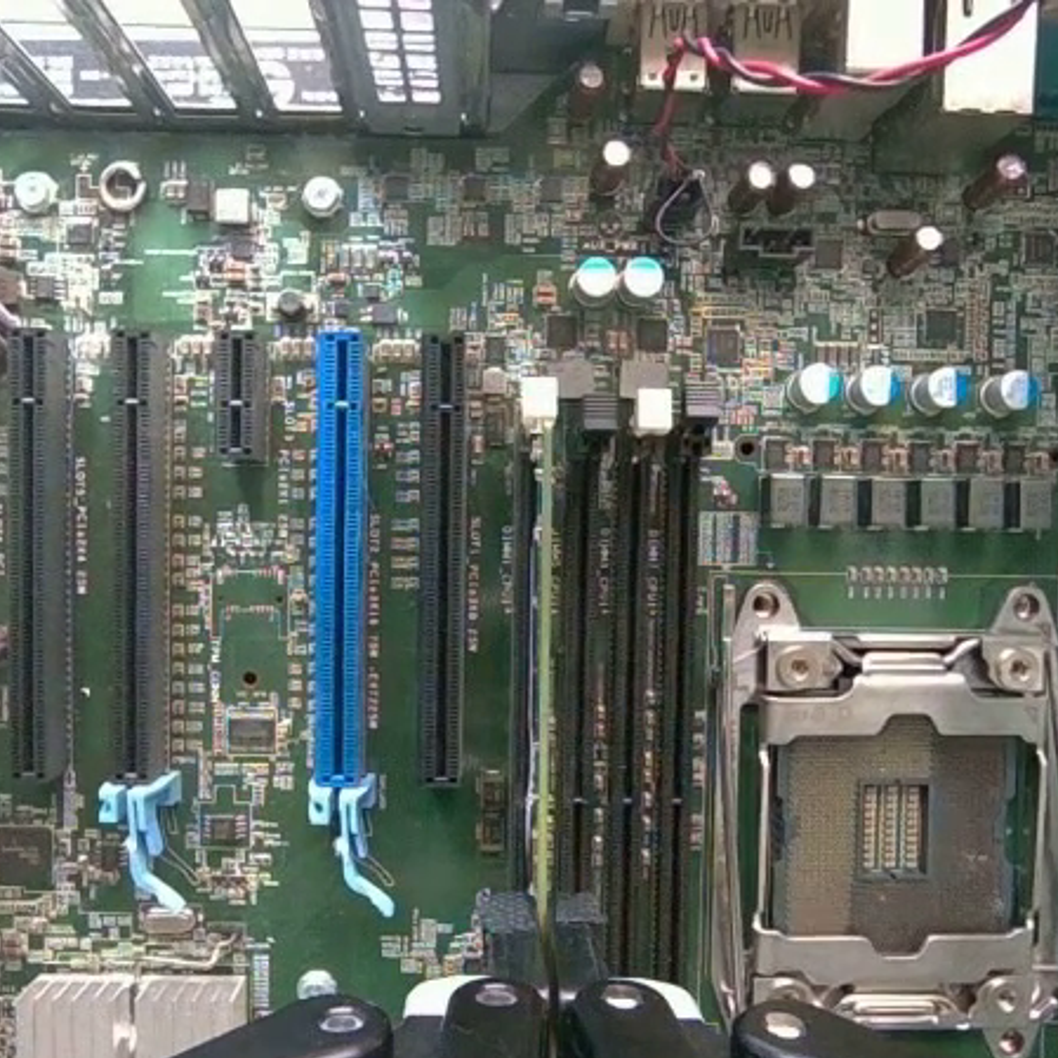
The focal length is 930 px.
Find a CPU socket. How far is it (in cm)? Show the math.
Position in the image: (908, 811)
Edges: (900, 1026), (907, 633)
Span in the image = √((907 − 900)² + (1026 − 633)²) = 393 px
Real span ≈ 8.4 cm
Distance from the camera = focal length × real span / span in the image = 930 × 8.4 / 393 = 19.9 cm
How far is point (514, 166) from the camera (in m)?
0.192
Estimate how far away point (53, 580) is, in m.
0.185
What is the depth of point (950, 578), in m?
0.197
